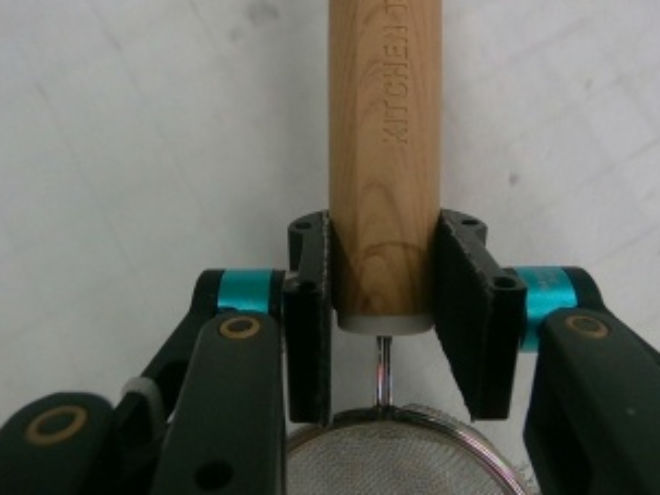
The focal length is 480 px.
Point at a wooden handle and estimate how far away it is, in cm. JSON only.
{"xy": [386, 3], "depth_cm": 9.2}
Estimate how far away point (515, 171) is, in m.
0.128
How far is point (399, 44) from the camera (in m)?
0.091
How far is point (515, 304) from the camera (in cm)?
7.0
